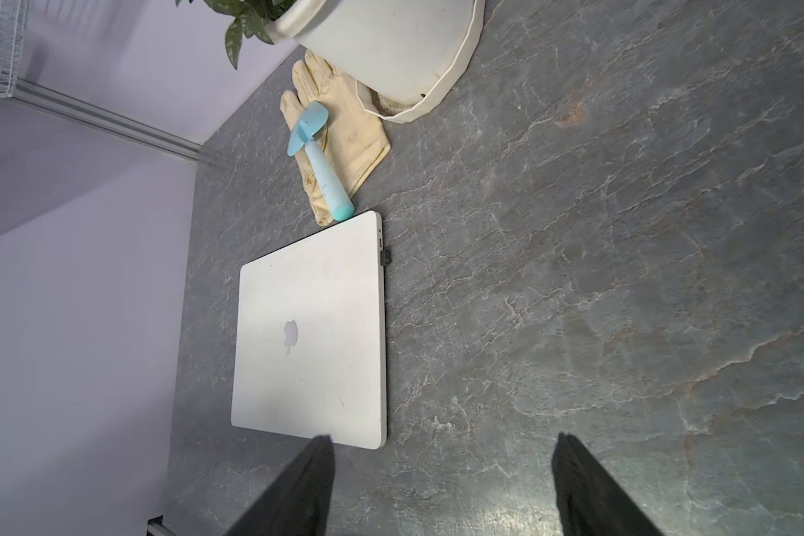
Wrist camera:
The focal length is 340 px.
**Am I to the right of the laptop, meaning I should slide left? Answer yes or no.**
Yes

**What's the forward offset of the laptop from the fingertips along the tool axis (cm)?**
About 22.9 centimetres

